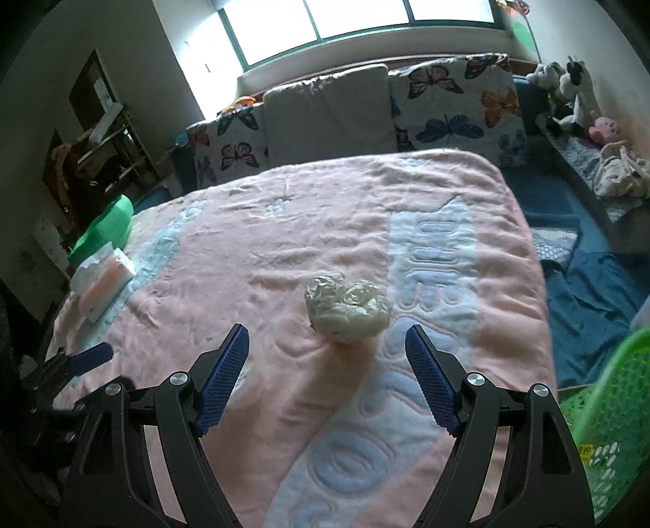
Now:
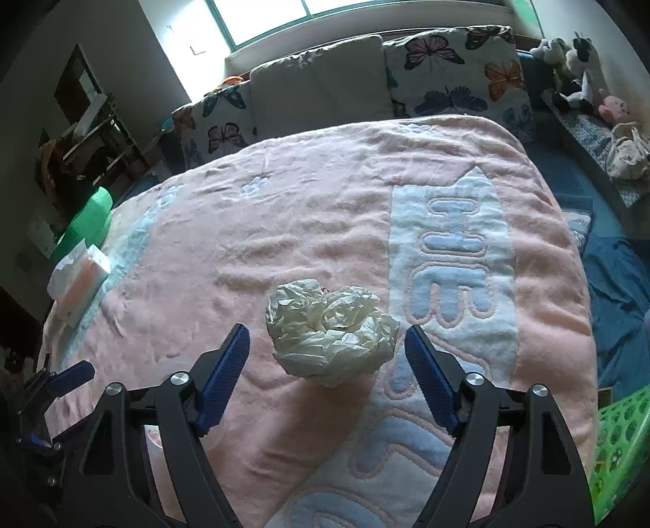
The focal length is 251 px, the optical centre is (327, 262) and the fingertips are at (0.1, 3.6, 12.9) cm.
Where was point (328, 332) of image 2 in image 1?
[347, 305]
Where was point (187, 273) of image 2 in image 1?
[223, 275]
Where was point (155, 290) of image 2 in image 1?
[191, 288]
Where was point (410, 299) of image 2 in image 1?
[401, 292]
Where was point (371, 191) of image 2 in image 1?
[375, 215]
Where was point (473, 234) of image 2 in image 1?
[449, 248]
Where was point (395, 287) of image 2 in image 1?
[391, 284]
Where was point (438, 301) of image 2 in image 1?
[421, 294]
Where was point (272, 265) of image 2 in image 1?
[299, 269]
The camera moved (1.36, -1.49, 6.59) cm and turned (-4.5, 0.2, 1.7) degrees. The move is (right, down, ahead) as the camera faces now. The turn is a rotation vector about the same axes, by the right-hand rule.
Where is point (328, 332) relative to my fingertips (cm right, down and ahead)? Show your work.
Match in image 1: (347, 305)
Lens distortion: small
Corrected for the turn = (347, 305) rotated by (4.5, -0.2, -1.7) degrees = (347, 284)
Shift in y = 284 - 332 = -48 px
Pixels from centre = 284 - 262 = 22 px
Depth = (focal length * move down - pixels from centre * move ahead) / shift = (251 * (-1.49) - 22 * 6.59) / (-48) = (-373.99 - 144.98) / (-48) = -518.97 / (-48) = 10.8 cm
Right of the camera = (x - centre x) * depth / focal length = (328 - 327) * 10.8 / 251 = 0.0 cm
Down from the camera = (y - centre y) * depth / focal length = (332 - 262) * 10.8 / 251 = 3.0 cm
From the fingertips = (right, down, depth) - fingertips = (0.0, 3.0, 10.8) - (0.1, 3.6, 12.9) = (-0.1, -0.6, -2.1) cm
Is that point where the fingertips would close? maybe
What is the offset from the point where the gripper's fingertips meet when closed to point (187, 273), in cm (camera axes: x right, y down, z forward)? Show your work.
Match in image 1: (223, 275)
Lens distortion: too large to triangulate
Estimated depth ≈ 23.3 cm
Right of the camera ≈ -14.5 cm
Down from the camera ≈ 1.1 cm
From the fingertips = (right, down, depth) - fingertips = (-14.5, 1.1, 23.3) - (0.1, 3.6, 12.9) = (-14.6, -2.5, 10.4) cm
Is that point where the fingertips would close? no
